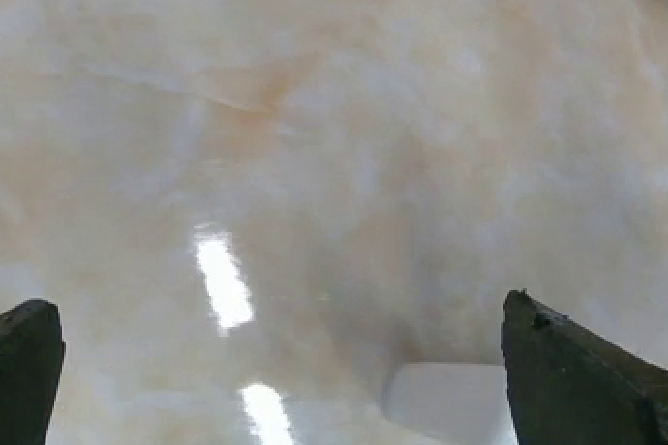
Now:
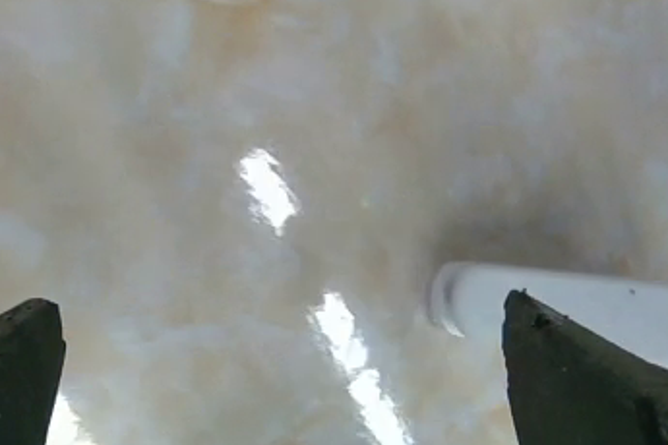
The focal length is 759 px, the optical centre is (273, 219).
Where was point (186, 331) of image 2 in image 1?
[160, 395]
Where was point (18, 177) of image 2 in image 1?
[33, 234]
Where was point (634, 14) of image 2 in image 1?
[584, 165]
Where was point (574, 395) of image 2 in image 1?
on the gripper
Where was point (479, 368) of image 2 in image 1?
out of view
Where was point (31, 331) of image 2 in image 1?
on the gripper
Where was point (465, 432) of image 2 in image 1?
out of view
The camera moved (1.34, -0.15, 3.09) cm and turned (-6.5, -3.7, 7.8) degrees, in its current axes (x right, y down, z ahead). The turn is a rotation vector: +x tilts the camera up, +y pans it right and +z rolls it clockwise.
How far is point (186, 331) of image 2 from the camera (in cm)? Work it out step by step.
Same point in image 1: (160, 395)
Lens distortion: small
Without the rotation = (160, 395) rotated by (6.5, 3.7, -7.8) degrees = (230, 316)
Parallax in x = 230 - 186 = 44 px
Pixels from centre = 230 - 273 = -43 px
Depth = (focal length * move right - pixels from centre * move ahead) / parallax = (759 * 1.34 - (-43) * 3.09) / 44 = (1017.06 - (-132.87)) / 44 = 1149.93 / 44 = 26.1 cm
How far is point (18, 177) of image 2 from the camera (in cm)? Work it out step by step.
Same point in image 1: (33, 234)
Lens distortion: small
Without the rotation = (33, 234) rotated by (6.5, 3.7, -7.8) degrees = (84, 177)
Parallax in x = 84 - 18 = 66 px
Pixels from centre = 84 - 273 = -189 px
Depth = (focal length * move right - pixels from centre * move ahead) / parallax = (759 * 1.34 - (-189) * 3.09) / 66 = (1017.06 - (-584.01)) / 66 = 1601.07 / 66 = 24.3 cm
